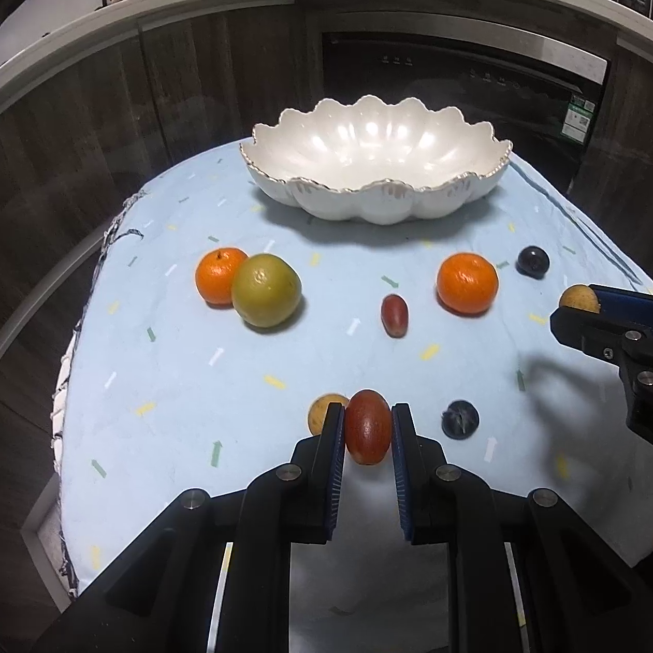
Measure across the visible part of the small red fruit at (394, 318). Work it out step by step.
Real size ≈ 3.0 cm
Opposite edges: (394, 294), (394, 337)
Size in the image = 337 − 294 = 43 px
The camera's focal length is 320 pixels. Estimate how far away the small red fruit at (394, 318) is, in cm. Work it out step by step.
Distance = focal length × real size / size in the image = 320 × 3.0 / 43 = 22.3 cm
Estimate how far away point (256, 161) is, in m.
0.276
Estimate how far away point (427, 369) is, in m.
0.196
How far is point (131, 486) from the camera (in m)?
0.144
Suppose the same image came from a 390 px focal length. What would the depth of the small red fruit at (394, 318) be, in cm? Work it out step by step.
Distance = focal length × real size / size in the image = 390 × 3.0 / 43 = 27.2 cm
